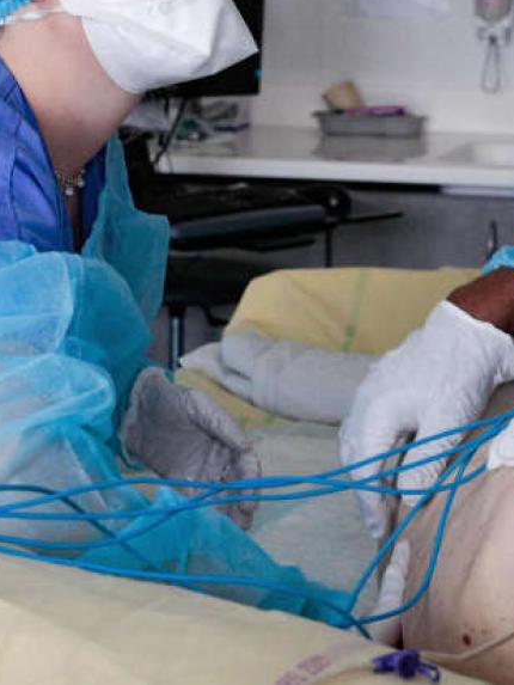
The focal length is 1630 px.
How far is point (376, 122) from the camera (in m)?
4.172
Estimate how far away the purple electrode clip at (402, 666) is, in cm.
101.7
